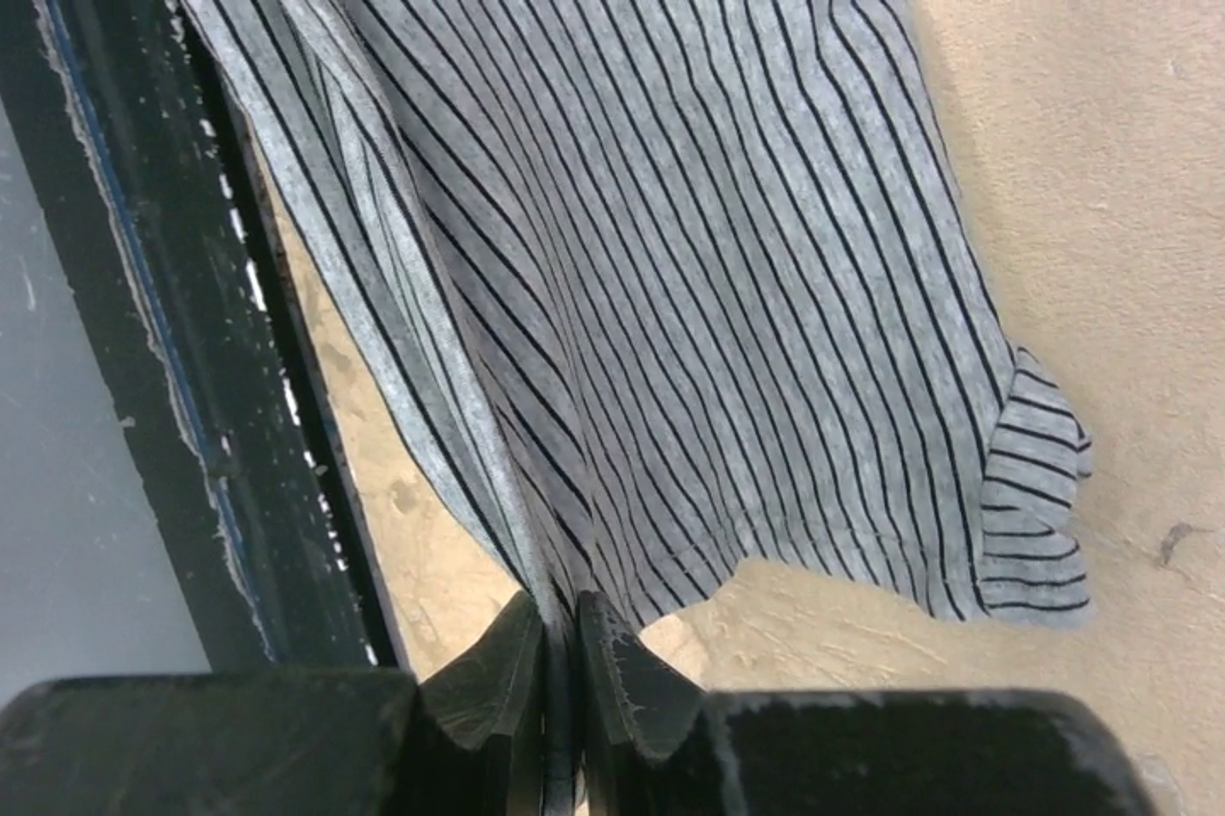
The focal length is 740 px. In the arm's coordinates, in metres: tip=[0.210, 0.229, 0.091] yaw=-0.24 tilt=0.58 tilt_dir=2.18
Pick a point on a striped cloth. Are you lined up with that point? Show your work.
Striped cloth: at (618, 194)
Spot straight below the gripper: (674, 466)
Error right in the picture ≈ -0.020 m
Error up in the picture ≈ 0.072 m
Picture right, in the arm's axes = (cos(yaw), sin(yaw)) = (cos(-0.24), sin(-0.24)) = (0.971, -0.238)
Picture up, in the arm's axes = (-sin(yaw), cos(yaw)) = (0.238, 0.971)
Move = error right × picture right + error up × picture up = -0.020 × (0.971, -0.238) + 0.072 × (0.238, 0.971) = (-0.002, 0.075) m
Target = tip + move = (0.210, 0.229) + (-0.002, 0.075) = (0.208, 0.304) m
Length of the move = √((-0.002)² + 0.075²) = 0.075 m
Lined up (within 0.02 m)? 0.075 ≥ 0.02, so no
